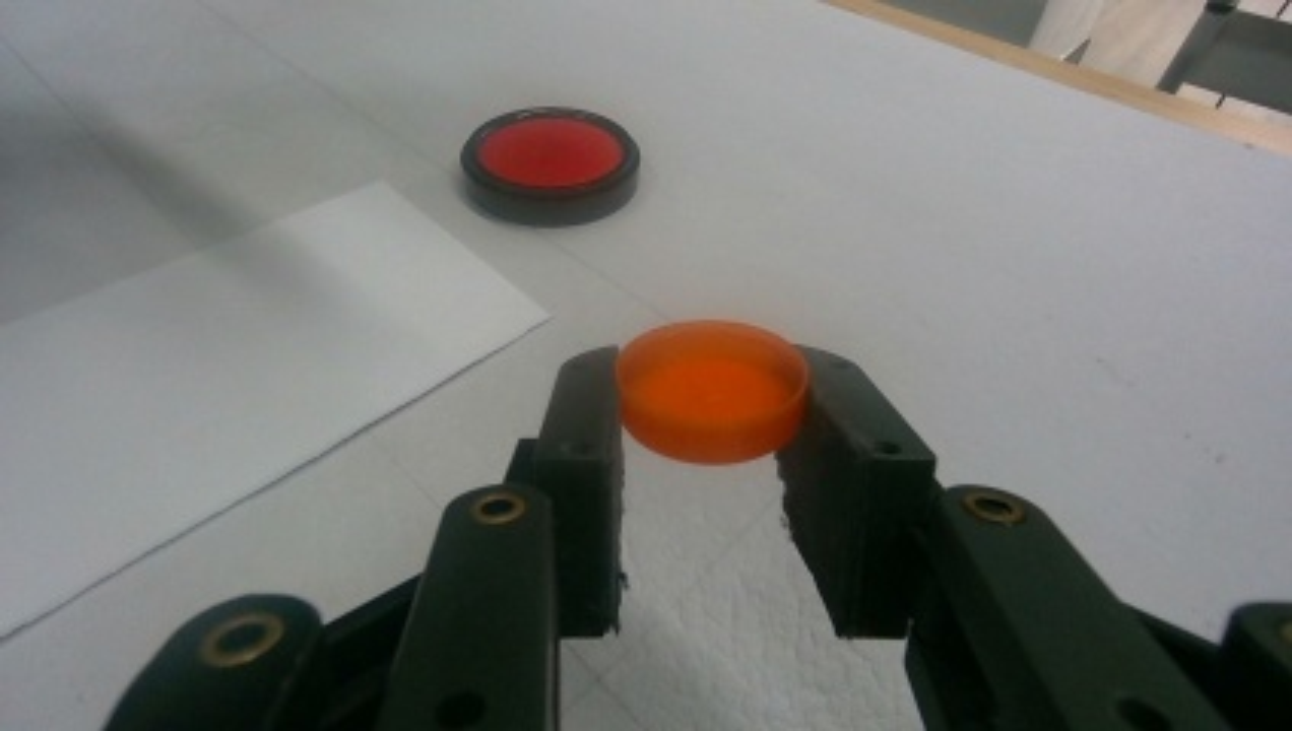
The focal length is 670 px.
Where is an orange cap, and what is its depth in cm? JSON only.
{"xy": [720, 376], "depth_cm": 8.5}
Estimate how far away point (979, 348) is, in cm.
21.0
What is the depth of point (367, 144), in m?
0.277
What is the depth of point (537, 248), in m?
0.234
